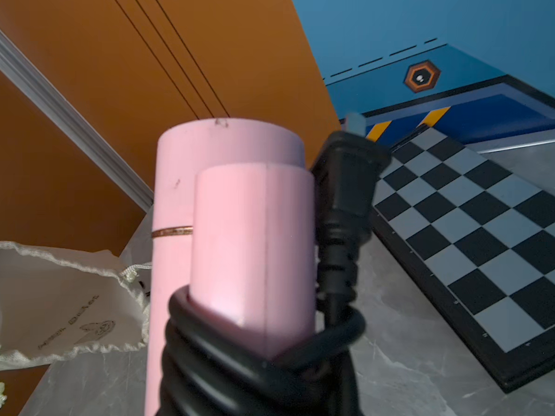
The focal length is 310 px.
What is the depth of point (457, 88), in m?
0.448
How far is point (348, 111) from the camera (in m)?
0.530
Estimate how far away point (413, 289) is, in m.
0.378
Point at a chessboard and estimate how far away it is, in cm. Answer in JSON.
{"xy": [536, 282], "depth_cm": 28.8}
